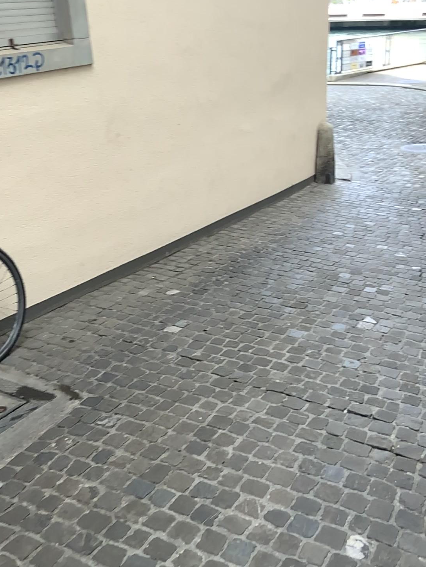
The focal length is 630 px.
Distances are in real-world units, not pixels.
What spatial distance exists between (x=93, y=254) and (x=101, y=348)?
3.23ft

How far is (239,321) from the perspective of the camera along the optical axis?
3.79m

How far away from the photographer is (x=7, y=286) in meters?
3.59

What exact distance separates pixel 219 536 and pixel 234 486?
26cm

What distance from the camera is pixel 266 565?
1.99 meters

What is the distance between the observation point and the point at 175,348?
11.4ft

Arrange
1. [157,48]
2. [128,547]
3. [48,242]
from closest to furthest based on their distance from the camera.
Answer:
[128,547] → [48,242] → [157,48]

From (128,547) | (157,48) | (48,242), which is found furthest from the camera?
(157,48)

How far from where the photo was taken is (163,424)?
2771mm

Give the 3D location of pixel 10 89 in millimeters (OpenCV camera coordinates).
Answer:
(-1096, -1053, 3435)

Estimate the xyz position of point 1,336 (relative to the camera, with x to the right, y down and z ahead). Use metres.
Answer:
(-1.17, 0.29, 3.51)

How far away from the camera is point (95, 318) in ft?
12.6

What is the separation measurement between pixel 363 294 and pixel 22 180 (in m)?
2.28

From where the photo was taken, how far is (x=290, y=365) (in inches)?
128

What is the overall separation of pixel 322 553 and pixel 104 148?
9.86ft

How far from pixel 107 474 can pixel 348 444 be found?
3.24 feet

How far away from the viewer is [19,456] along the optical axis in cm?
258

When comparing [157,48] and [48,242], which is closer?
[48,242]

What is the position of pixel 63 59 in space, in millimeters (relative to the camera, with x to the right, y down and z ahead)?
(-877, -1315, 3719)

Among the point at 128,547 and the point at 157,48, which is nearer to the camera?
the point at 128,547

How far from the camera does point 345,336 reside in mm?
3591

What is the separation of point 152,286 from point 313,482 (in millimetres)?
2283
